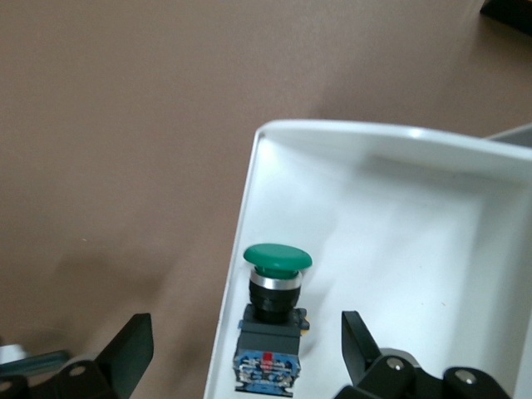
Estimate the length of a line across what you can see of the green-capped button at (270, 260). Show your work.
Real size ≈ 3.5 cm
Edge pixels: (244, 258), (311, 264)
Size in pixels = √((311 - 244)² + (264 - 258)²) = 67 px
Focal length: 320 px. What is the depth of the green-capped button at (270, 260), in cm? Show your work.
Distance from the camera = focal length · real size / size in pixels = 320 · 3.5 / 67 = 16.7 cm
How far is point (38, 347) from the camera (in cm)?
29.8
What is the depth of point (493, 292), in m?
0.173
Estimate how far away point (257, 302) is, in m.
0.167
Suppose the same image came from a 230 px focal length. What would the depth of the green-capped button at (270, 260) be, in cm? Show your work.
Distance from the camera = focal length · real size / size in pixels = 230 · 3.5 / 67 = 12.0 cm
